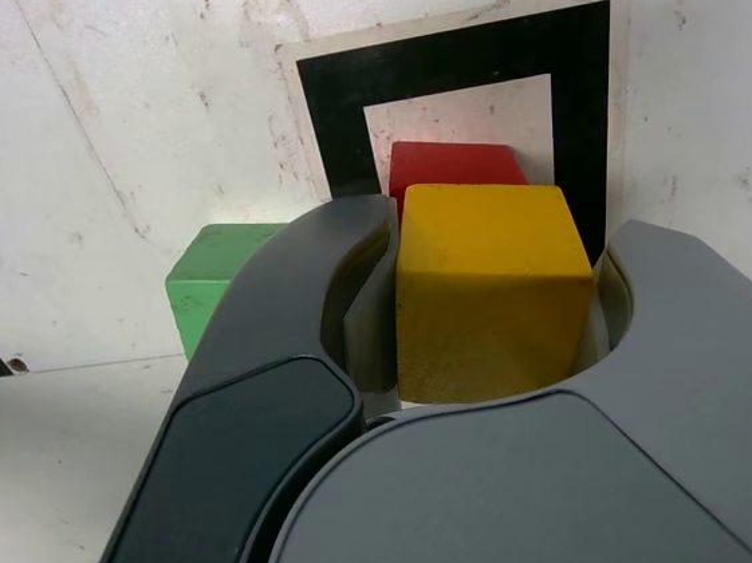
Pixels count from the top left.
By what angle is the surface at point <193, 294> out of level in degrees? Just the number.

4

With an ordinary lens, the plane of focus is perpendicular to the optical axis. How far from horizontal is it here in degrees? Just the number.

34

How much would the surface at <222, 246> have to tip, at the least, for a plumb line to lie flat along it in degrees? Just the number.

2

